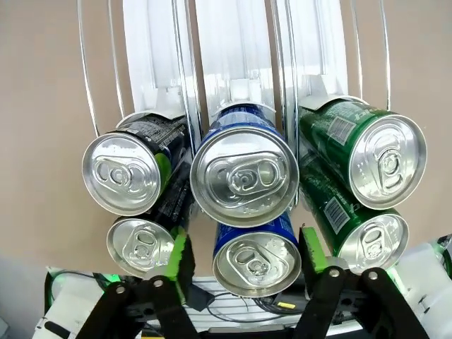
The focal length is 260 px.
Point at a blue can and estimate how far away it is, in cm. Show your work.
Pixel: (256, 259)
Edges: (213, 265), (297, 250)
Span in pixels = √((297 - 213)² + (265 - 250)²) = 85 px
True span ≈ 4.8 cm
Distance from the camera = focal length × true span / span in pixels = 260 × 4.8 / 85 = 14.7 cm
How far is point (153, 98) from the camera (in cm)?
23.5
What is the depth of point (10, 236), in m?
0.34
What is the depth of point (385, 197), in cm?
11.9
